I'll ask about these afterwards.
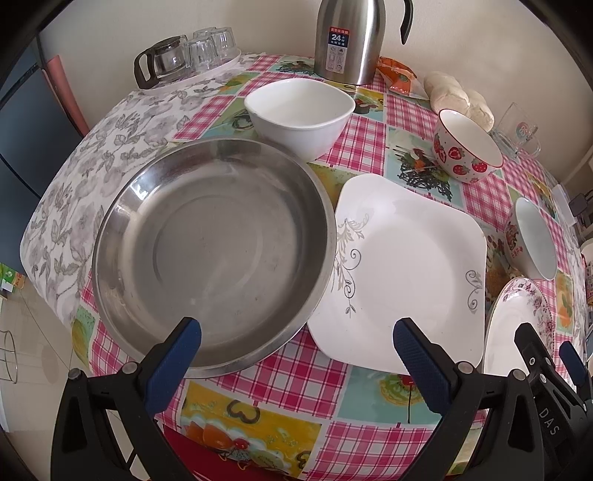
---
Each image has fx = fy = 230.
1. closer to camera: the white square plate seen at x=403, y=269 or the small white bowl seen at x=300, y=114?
The white square plate.
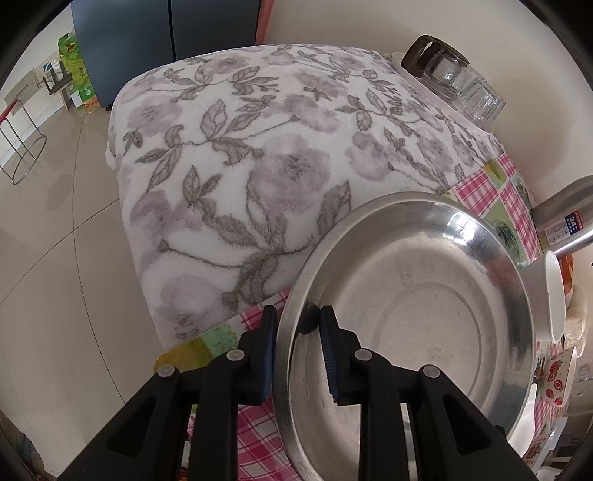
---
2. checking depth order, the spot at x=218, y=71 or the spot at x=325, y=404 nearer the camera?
The spot at x=325, y=404.
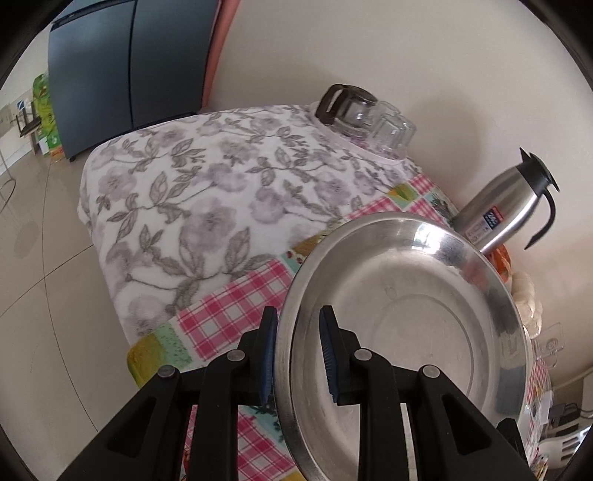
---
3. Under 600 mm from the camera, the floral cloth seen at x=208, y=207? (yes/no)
Yes.
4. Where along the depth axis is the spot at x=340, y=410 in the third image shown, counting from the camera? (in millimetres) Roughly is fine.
111 mm.
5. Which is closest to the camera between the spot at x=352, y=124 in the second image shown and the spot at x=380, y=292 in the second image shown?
The spot at x=380, y=292 in the second image shown.
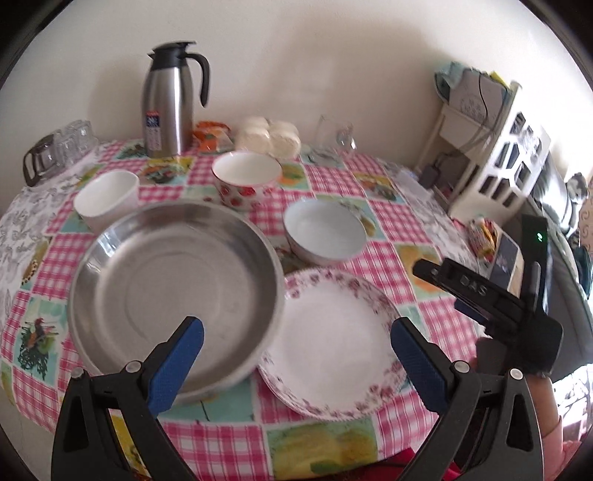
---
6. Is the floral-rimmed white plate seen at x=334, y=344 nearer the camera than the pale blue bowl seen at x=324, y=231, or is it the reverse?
The floral-rimmed white plate.
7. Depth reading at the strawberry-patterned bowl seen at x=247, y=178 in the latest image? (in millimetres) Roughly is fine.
380 mm.
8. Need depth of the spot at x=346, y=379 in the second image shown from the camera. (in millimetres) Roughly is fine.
67 mm.
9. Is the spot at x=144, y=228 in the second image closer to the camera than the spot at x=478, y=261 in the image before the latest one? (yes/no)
Yes.
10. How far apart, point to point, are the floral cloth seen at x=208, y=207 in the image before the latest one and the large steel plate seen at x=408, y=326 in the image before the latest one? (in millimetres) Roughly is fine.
239 mm.
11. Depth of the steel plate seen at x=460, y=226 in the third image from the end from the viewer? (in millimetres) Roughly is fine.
147 mm.
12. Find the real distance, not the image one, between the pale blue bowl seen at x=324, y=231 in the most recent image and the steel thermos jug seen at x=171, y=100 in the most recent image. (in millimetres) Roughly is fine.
417 mm.
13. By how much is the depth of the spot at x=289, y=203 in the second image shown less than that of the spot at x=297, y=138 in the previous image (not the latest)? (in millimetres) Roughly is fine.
238 mm.
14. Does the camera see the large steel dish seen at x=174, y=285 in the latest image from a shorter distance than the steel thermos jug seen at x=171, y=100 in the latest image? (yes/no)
Yes.
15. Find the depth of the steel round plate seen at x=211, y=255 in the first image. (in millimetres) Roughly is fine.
197 mm.
